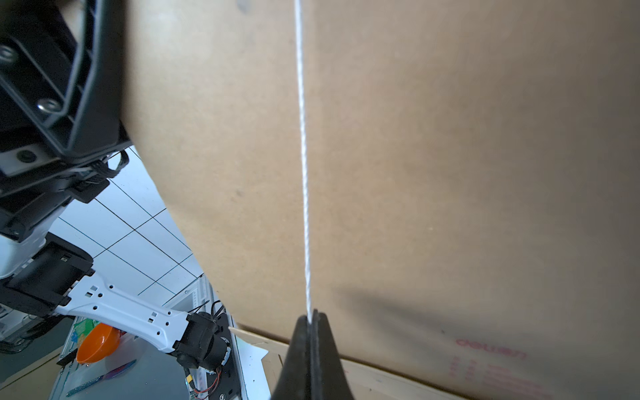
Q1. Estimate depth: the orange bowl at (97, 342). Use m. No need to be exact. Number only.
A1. 0.67

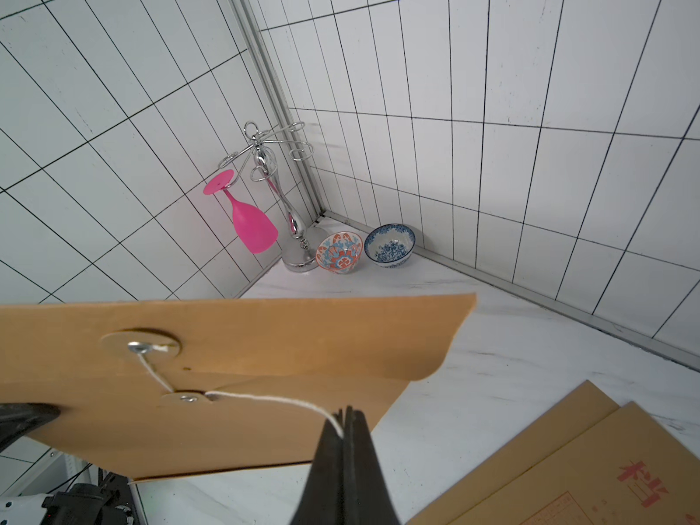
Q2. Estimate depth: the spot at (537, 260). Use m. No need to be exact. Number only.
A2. 0.52

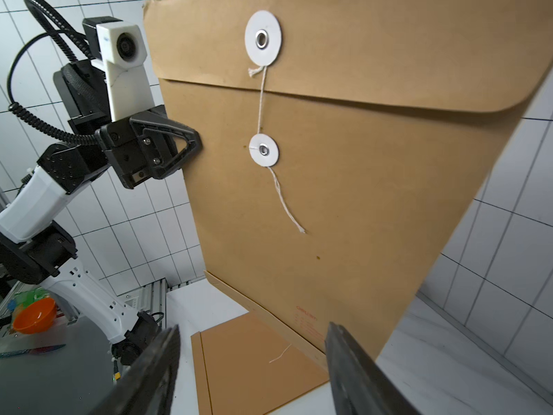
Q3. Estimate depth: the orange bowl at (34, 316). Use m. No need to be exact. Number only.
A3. 0.65

